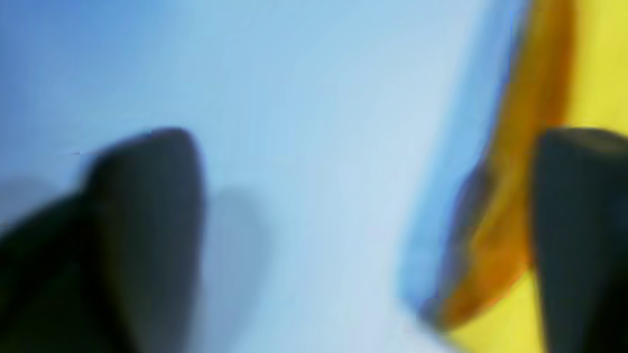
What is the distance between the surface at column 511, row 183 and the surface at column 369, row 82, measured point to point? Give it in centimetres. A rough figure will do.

5 cm.

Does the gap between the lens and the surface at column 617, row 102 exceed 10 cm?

Yep.

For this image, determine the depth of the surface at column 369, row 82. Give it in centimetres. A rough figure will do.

18 cm.

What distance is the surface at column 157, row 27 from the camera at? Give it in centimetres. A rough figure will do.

18 cm.

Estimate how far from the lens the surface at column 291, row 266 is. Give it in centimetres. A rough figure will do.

18 cm.

